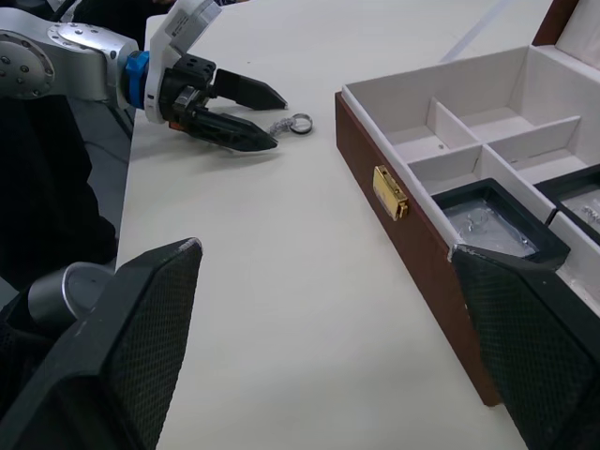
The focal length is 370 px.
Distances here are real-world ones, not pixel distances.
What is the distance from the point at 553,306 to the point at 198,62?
342mm

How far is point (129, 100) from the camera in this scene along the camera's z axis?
32.9cm

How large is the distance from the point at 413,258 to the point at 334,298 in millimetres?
52

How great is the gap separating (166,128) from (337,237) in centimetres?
22.7

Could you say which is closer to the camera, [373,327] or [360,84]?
[373,327]

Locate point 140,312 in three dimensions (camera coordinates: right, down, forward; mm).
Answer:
(-28, 16, 64)

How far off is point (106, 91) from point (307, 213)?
21.6 centimetres

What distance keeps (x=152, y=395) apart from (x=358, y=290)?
0.167 meters

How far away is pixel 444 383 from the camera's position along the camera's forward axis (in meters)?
0.180

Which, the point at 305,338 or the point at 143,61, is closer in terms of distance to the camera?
the point at 305,338

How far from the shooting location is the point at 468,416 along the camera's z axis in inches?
6.66

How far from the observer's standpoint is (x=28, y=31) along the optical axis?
286 millimetres

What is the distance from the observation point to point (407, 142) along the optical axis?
0.305 metres

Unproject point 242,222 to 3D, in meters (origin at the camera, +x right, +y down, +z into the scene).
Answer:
(-0.043, 0.000, 0.271)

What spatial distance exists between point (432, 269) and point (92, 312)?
0.166 metres

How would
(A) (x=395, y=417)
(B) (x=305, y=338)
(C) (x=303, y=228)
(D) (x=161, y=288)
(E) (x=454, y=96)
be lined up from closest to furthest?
(D) (x=161, y=288)
(A) (x=395, y=417)
(B) (x=305, y=338)
(C) (x=303, y=228)
(E) (x=454, y=96)

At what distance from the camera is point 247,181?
11.92 inches

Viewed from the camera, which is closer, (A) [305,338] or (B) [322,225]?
(A) [305,338]

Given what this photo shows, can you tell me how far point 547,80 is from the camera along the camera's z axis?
28.0 cm

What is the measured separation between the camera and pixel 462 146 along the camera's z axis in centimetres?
25.4

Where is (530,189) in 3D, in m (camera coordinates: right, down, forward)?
(0.141, -0.020, 0.222)

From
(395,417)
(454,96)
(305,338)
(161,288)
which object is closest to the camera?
(161,288)

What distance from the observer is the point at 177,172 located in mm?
321
